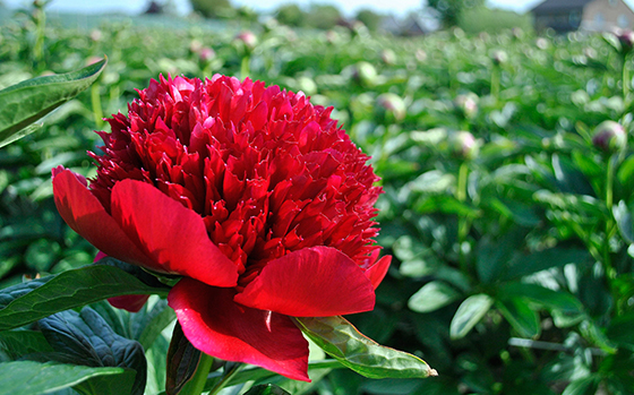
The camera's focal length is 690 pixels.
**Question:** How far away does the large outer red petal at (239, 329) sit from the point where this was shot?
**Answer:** 27.8 centimeters.

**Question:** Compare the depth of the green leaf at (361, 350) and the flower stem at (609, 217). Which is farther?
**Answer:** The flower stem.

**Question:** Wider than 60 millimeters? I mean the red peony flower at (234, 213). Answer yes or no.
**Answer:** Yes.

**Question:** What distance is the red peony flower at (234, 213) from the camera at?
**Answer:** 27.8 centimeters.

